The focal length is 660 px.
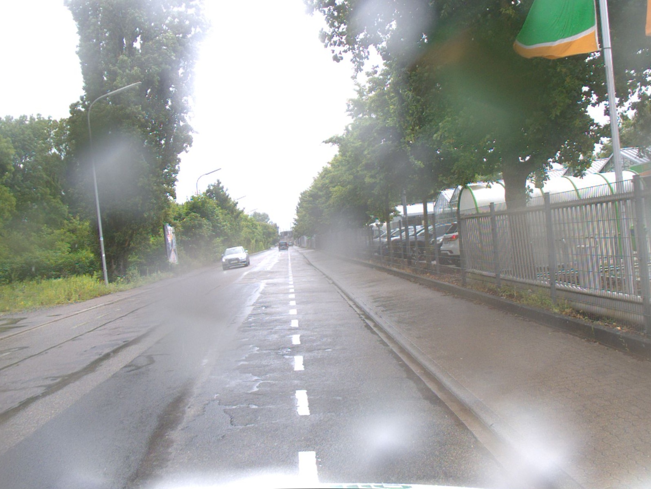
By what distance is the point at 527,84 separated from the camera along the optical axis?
12.2m

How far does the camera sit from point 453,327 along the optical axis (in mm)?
10240

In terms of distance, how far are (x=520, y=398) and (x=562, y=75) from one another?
6723 millimetres

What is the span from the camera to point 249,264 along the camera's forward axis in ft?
158

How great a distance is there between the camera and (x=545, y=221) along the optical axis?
407 inches

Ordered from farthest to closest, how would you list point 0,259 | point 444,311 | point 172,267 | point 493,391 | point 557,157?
point 0,259 → point 172,267 → point 557,157 → point 444,311 → point 493,391

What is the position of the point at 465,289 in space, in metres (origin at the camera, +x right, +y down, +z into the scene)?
(2.95, 0.89, 13.87)

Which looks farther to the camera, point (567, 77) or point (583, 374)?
point (567, 77)

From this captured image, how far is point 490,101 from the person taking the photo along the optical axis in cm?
1187

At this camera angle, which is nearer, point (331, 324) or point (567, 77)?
point (567, 77)

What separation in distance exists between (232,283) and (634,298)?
22.3 metres

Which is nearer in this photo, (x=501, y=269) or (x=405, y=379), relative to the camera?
(x=405, y=379)

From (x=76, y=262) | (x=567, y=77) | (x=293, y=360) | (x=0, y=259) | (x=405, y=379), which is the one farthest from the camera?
(x=76, y=262)

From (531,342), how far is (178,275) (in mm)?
40562

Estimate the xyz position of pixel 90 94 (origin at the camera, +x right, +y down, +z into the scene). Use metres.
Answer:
(-16.11, -9.77, 45.06)

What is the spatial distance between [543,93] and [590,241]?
12.0 feet

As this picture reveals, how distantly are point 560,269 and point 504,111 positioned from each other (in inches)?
143

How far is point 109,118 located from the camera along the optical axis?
4455 centimetres

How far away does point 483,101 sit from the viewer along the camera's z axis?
38.2ft

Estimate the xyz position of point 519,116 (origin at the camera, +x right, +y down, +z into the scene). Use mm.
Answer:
(3510, -2202, 11887)

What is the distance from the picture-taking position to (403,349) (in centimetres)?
904

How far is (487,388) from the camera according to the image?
6.42 meters

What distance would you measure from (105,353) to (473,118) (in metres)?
7.29
